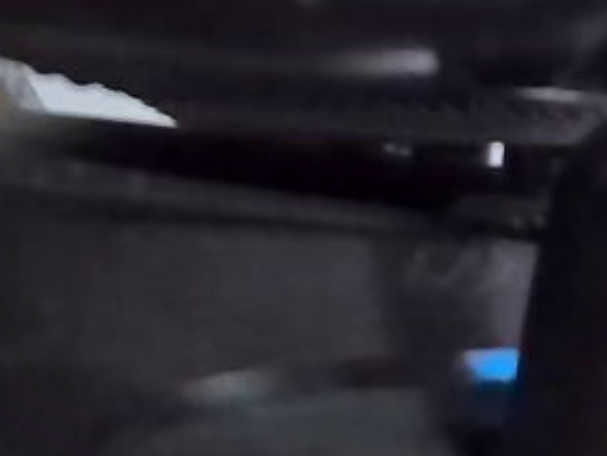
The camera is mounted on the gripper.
The camera's distance to the spot at (89,339) comes out to 0.096m.
As the crow flies, the spot at (490,204) to the spot at (141,354) is 0.055m.
Along the camera's viewing axis, the spot at (137,286) is 0.094m out.
The spot at (141,354) sits 0.095m from the camera.
From the look of it, the spot at (118,366) is 0.096m from the camera.
Along the camera's viewing axis, the spot at (131,194) is 0.090m out.
In this image, the depth of the spot at (19,173) is roughly 0.090m.
